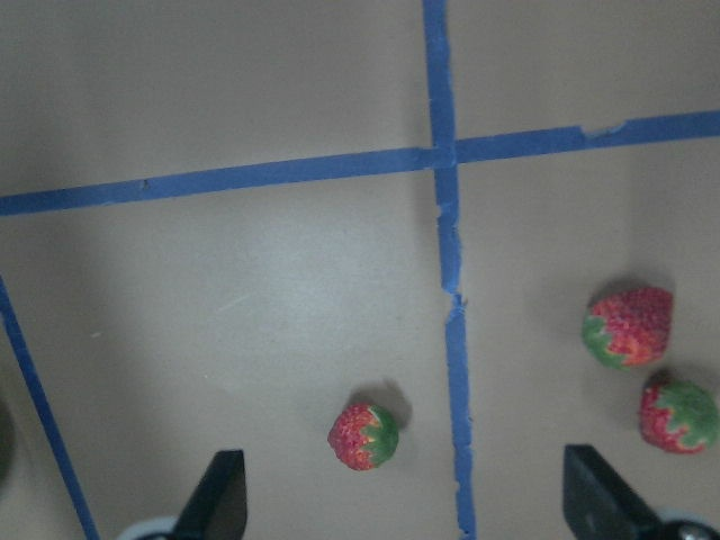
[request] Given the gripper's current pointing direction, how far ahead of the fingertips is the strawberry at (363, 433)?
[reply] Estimated 8.1 centimetres.
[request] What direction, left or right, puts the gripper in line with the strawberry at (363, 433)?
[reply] Should be left.
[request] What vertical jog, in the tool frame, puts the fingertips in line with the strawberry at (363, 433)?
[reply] You'd move 2.6 centimetres down.
